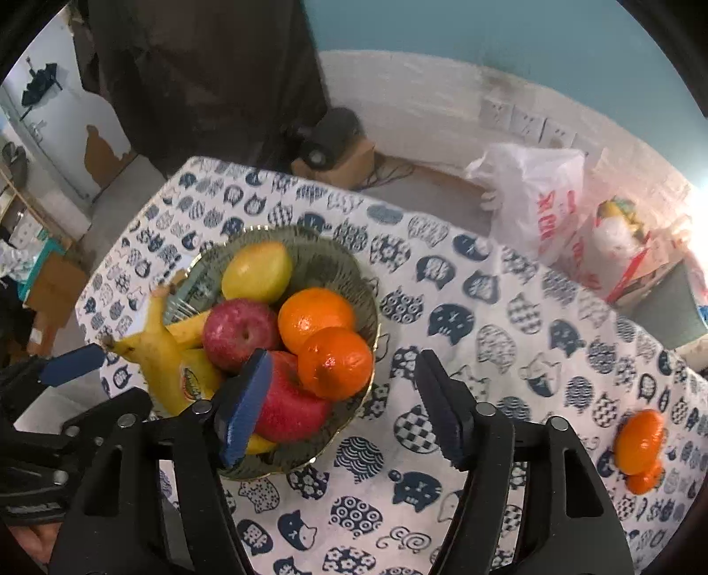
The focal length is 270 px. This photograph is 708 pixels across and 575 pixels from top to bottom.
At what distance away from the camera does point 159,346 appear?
5.55 inches

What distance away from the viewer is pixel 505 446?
5.5 cm

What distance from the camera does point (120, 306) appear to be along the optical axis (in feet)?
1.106

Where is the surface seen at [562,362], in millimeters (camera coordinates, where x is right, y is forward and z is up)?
(207, 187, -72)

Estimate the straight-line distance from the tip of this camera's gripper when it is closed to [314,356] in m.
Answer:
0.044

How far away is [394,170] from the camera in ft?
2.844

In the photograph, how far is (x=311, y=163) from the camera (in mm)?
758

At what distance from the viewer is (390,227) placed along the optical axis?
28.4 cm

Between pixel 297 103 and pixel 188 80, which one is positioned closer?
pixel 188 80

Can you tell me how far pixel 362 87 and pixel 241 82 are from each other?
0.370 meters

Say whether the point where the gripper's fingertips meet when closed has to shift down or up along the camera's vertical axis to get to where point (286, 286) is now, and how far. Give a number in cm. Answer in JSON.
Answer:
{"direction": "up", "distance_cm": 3.6}

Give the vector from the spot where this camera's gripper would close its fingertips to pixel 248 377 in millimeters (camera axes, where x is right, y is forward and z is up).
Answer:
(-36, -35, 3)

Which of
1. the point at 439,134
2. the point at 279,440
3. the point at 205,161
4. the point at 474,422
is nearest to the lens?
the point at 474,422

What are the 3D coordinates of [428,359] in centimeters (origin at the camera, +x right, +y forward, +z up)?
(3.5, 10.6, -3.0)

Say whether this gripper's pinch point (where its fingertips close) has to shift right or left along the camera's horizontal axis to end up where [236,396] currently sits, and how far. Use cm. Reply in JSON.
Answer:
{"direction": "left", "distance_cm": 3.7}

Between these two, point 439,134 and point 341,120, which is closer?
point 439,134

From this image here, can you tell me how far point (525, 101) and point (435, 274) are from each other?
58.5 centimetres

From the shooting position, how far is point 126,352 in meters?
0.187

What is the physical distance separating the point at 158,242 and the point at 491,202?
0.741m

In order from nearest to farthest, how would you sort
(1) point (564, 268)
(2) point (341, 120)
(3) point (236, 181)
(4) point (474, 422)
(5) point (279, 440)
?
(4) point (474, 422) → (5) point (279, 440) → (3) point (236, 181) → (1) point (564, 268) → (2) point (341, 120)

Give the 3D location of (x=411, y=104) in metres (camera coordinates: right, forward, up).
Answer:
(0.200, 0.643, 0.527)

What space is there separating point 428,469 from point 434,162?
0.845 m

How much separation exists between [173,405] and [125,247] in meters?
0.403

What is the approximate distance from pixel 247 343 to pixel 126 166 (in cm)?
260.6

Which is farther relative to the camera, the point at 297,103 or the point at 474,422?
the point at 297,103

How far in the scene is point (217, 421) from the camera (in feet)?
0.230

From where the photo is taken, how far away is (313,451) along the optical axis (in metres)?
0.166
